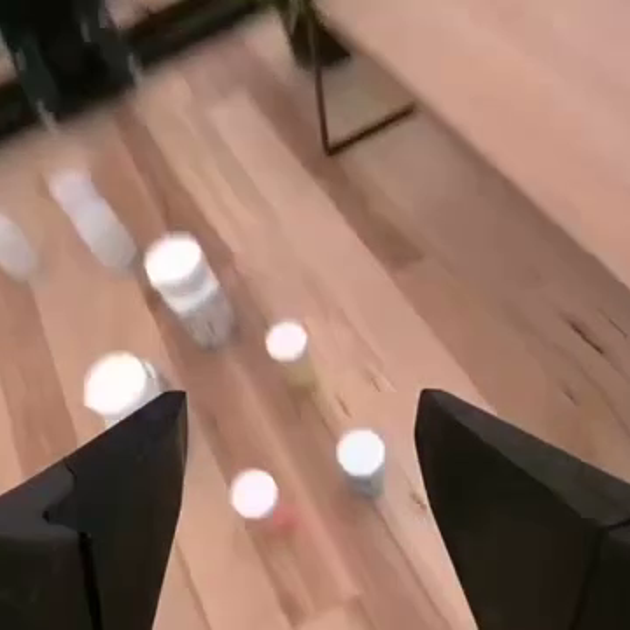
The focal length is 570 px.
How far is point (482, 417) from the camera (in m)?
0.09
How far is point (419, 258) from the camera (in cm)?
43.8
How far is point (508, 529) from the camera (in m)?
0.07
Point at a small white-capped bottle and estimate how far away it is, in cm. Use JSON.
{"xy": [181, 273], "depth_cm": 37.3}
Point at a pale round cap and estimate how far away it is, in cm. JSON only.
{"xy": [254, 492], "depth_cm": 31.6}
